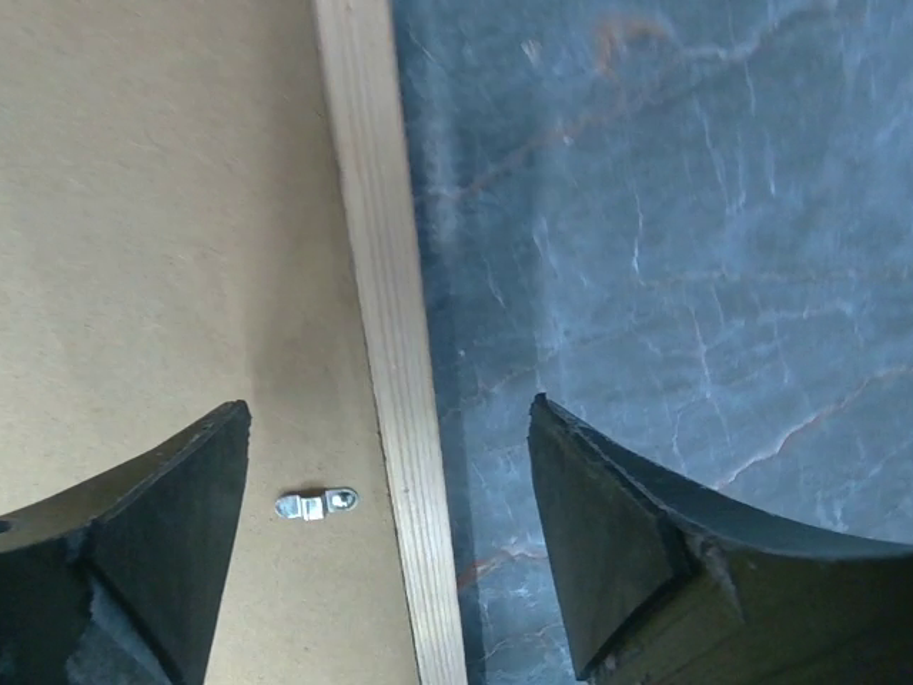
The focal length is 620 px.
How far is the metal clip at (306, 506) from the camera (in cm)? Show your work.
True span ~ 2.4 cm
Edges: (276, 510), (356, 500)
Span in the image = sqrt((356 - 276)**2 + (510 - 500)**2) = 81 px
Depth = focal length * true span / span in the image = 620 * 2.4 / 81 = 18.4 cm
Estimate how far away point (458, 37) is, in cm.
14.1
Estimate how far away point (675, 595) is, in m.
0.07
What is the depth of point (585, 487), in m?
0.10
